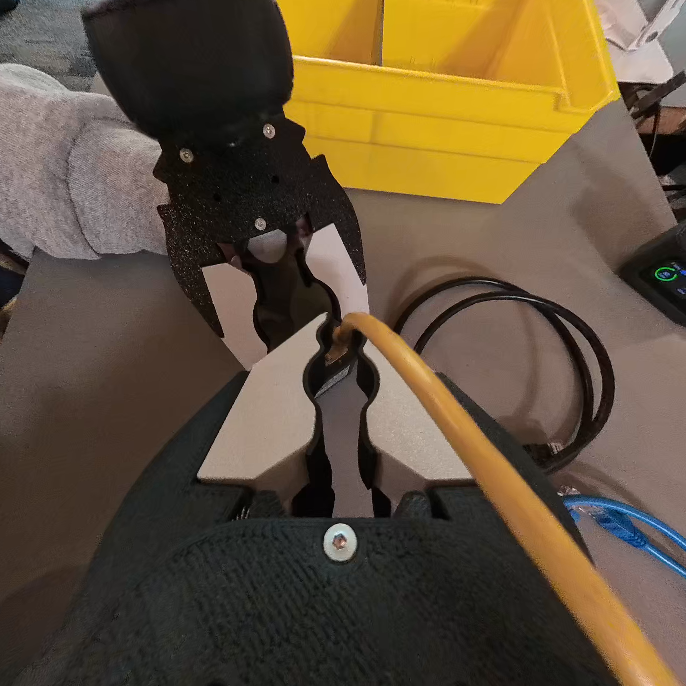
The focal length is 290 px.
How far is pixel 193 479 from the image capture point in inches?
2.53

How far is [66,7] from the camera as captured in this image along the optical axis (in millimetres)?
1415

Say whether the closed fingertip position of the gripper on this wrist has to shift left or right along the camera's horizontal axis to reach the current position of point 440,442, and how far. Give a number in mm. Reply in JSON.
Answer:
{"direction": "right", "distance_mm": 25}

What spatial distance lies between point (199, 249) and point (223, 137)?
2.08 inches

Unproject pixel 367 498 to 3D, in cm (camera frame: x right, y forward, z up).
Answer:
(1.6, 19.3, -10.4)

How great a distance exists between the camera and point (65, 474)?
186 mm

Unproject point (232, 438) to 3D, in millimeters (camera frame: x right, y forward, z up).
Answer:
(-28, 74, -24)

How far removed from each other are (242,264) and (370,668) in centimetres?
18.4

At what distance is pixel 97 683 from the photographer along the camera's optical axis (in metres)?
0.037

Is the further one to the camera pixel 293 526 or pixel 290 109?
pixel 290 109

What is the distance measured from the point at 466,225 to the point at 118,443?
1.070 feet

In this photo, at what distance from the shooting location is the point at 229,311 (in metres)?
0.162

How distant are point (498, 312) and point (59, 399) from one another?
33.6 centimetres

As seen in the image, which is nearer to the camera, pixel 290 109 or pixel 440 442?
pixel 440 442

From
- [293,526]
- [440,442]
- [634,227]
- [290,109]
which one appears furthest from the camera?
[634,227]

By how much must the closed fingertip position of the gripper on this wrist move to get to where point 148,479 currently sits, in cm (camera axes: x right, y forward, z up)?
(-4.3, -8.9, -4.4)

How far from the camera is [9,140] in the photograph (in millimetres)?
187

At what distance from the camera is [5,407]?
0.641ft

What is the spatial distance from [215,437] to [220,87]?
8.3cm

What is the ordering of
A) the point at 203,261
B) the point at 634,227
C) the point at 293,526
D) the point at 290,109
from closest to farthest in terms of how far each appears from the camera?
the point at 293,526
the point at 203,261
the point at 290,109
the point at 634,227

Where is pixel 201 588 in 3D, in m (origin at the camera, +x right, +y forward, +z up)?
(-0.022, 0.045, -0.038)

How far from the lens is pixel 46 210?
20.1 centimetres

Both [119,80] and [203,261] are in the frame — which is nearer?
[119,80]

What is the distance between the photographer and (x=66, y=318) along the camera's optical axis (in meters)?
0.217

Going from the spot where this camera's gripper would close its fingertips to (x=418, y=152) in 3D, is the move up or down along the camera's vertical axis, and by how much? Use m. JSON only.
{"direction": "up", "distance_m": 0.134}

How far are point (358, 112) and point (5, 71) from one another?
0.245 metres

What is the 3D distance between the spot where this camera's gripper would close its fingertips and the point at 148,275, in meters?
0.180
